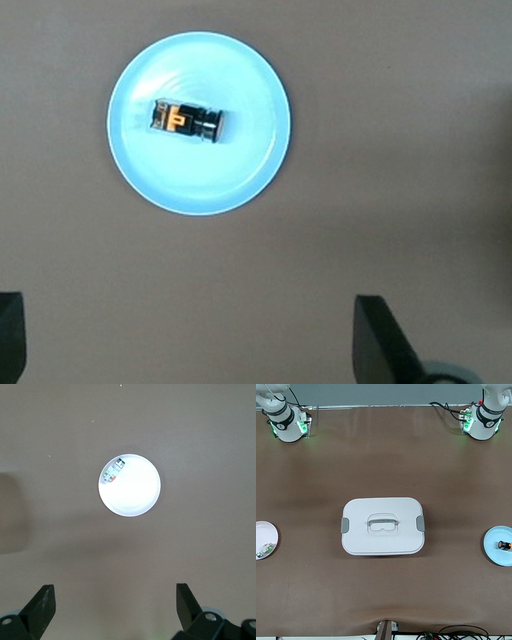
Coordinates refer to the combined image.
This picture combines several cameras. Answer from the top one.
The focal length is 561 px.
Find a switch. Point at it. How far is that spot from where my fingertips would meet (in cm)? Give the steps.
Where the fingertips would meet: at (188, 326), depth: about 16.4 cm
Switch: at (189, 122), depth: about 54.5 cm
Ahead = object depth - fingertip depth = 54.5 - 16.4 = 38.1 cm
Right of the fingertips: about -2.3 cm
Down from the fingertips: about -5.5 cm
Total distance = sqrt(ahead^2 + right^2 + down^2) = sqrt(38.1^2 + (-2.3)^2 + (-5.5)^2) = 38.6 cm
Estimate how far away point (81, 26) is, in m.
0.588
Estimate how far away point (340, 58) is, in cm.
58.3
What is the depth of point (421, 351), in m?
0.583
